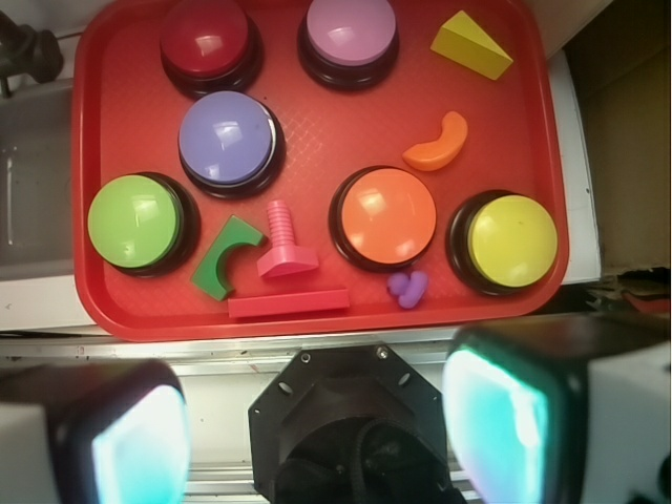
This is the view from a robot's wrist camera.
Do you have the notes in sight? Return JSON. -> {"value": false}
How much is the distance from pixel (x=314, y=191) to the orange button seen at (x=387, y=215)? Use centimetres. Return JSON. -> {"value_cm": 6.9}
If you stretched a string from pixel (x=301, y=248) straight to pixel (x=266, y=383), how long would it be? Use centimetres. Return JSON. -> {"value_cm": 11.7}
